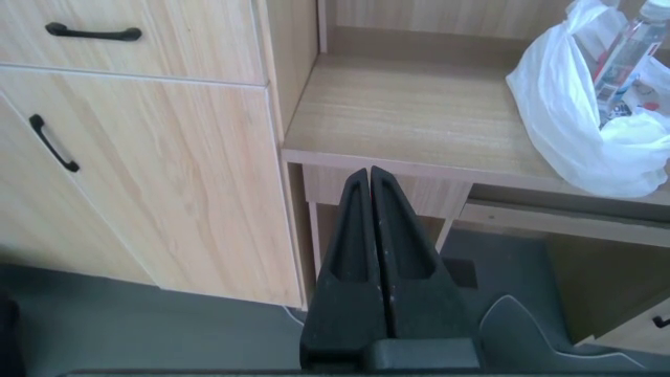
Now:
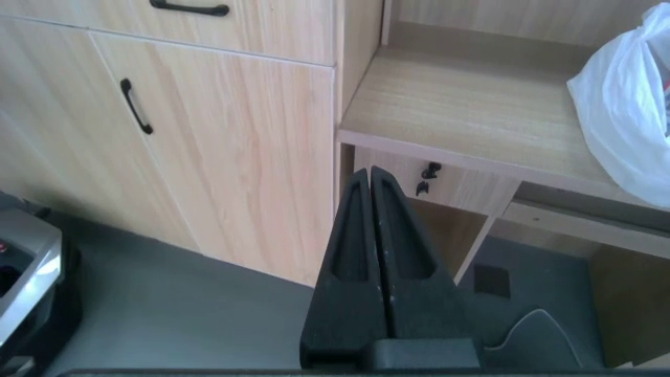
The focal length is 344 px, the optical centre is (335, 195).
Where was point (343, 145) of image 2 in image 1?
[290, 164]
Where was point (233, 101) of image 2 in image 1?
[164, 129]
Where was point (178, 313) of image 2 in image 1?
[138, 355]
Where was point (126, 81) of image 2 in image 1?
[36, 117]
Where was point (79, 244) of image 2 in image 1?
[14, 295]
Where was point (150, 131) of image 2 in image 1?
[75, 168]
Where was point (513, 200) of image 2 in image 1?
[467, 201]
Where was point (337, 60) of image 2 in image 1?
[269, 77]
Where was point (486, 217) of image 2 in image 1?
[443, 220]
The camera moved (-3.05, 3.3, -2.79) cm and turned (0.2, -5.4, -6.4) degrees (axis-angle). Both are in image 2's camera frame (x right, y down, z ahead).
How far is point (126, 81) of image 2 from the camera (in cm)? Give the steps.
Match in image 1: (36, 117)
Lens distortion: small
With the camera's turn undone = (36, 117) rotated by (-0.2, 5.4, 6.4) degrees = (98, 95)
Shift in x = 98 - 126 = -28 px
Pixels from centre = 98 - 335 = -237 px
Depth = (focal length * move right - pixels from centre * move ahead) / shift = (344 * (-3.05) - (-237) * (-2.79)) / (-28) = (-1049.2 - 661.23) / (-28) = -1710.43 / (-28) = 61.1 cm
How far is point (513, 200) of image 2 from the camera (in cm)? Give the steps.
Match in image 1: (467, 201)
Lens distortion: small
With the camera's turn undone = (467, 201) rotated by (-0.2, 5.4, 6.4) degrees = (504, 220)
Shift in y = 220 - 200 = 20 px
Pixels from centre = 220 - 195 = 25 px
Depth = (focal length * move down - pixels from centre * move ahead) / shift = (344 * 3.3 - 25 * (-2.79)) / 20 = (1135.2 - (-69.75)) / 20 = 1204.95 / 20 = 60.2 cm
